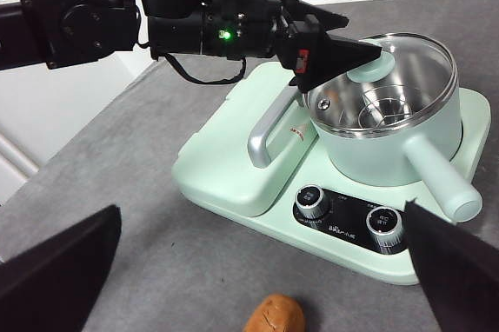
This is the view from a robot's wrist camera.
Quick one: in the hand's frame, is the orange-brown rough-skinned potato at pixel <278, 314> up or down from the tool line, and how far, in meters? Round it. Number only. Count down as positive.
0.24
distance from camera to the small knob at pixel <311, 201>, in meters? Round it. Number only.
0.43
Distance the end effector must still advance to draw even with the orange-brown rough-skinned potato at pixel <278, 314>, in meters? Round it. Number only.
0.18
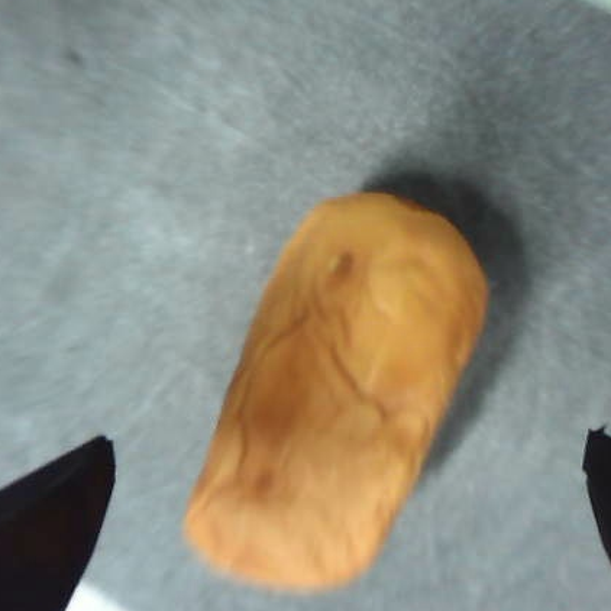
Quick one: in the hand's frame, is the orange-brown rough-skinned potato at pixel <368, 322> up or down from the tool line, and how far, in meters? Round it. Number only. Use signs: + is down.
-0.02
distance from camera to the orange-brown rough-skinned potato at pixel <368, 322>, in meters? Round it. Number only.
0.13
